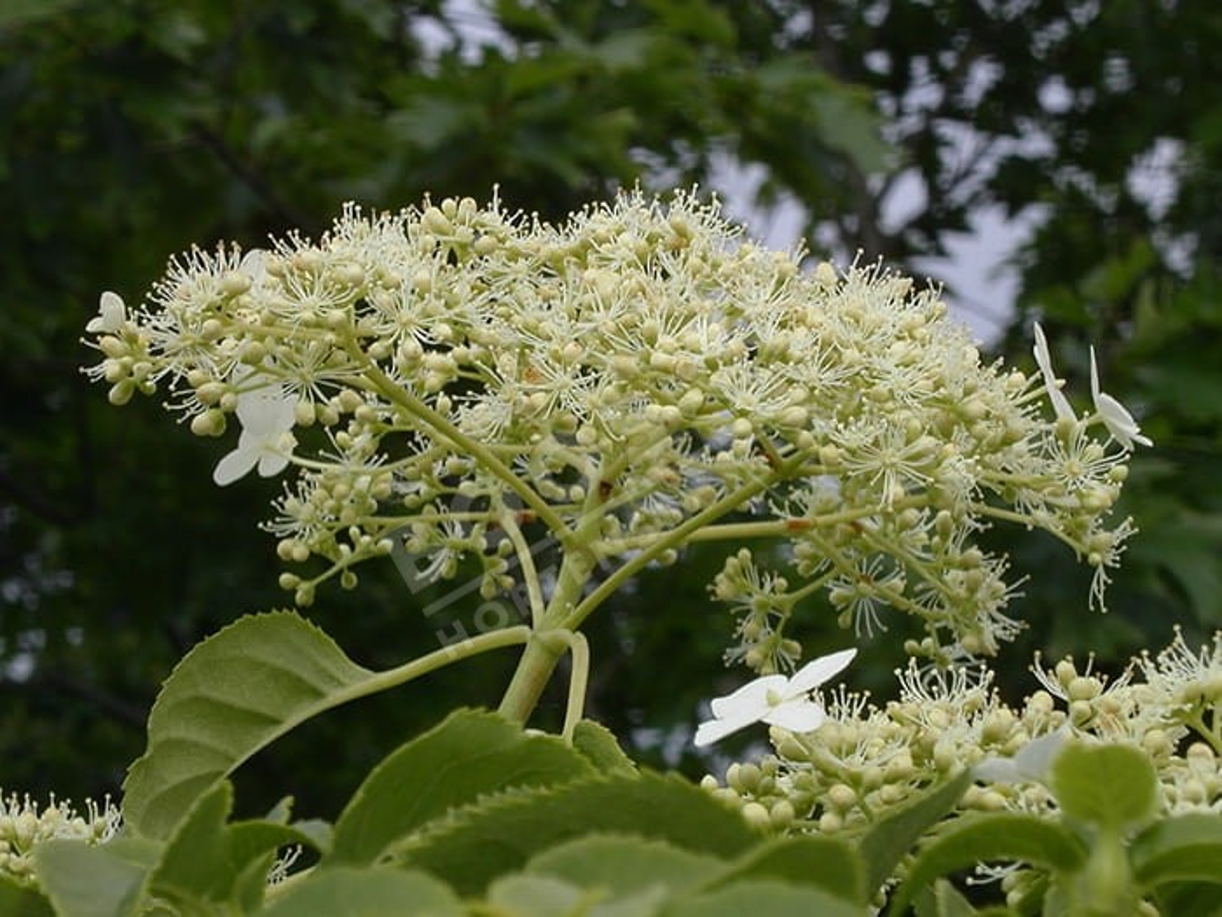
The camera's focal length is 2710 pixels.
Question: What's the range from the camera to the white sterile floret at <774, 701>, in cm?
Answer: 44.4

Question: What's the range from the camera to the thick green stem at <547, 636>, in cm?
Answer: 48.3

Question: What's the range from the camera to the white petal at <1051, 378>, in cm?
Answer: 50.9

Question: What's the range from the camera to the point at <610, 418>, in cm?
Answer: 49.9

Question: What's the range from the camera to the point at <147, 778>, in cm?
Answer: 46.3

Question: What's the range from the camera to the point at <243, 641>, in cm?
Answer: 47.3

